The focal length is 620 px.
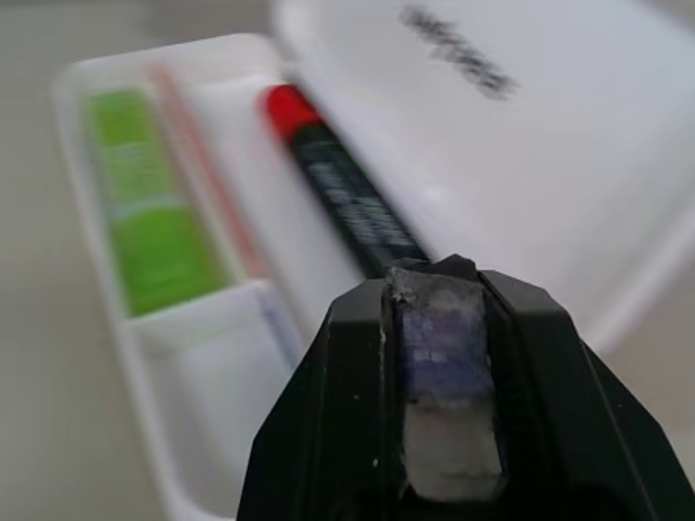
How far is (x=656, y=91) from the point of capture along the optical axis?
12.2 cm

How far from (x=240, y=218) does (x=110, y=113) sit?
0.065 m

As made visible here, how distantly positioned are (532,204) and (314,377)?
99 millimetres

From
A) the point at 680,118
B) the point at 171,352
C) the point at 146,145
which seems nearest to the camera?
the point at 680,118

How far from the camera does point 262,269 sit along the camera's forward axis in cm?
18.2

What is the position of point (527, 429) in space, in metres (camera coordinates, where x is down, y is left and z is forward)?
(0.017, -0.018, 0.062)

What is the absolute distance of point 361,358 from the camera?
6.8 cm

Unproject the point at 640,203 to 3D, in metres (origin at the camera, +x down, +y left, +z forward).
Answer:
(-0.012, -0.060, 0.124)

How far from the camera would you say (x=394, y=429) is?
0.061m

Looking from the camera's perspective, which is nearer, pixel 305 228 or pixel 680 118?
pixel 680 118

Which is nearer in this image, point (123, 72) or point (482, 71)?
point (482, 71)

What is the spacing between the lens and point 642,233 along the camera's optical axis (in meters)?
0.124

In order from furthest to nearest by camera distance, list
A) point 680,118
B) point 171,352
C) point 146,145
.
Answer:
point 146,145, point 171,352, point 680,118

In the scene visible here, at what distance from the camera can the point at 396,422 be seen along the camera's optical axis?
0.063 m

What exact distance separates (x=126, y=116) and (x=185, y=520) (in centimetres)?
14.5

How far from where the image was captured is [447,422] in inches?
2.74

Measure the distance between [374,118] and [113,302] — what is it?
0.099 m

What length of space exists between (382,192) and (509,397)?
0.408 ft

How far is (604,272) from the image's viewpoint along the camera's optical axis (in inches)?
5.15

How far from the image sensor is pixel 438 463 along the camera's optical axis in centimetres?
6.7

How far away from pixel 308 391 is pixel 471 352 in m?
0.022

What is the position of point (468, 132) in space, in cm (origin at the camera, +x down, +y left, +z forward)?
(-3.5, -3.3, 16.8)

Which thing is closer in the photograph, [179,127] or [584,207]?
[584,207]
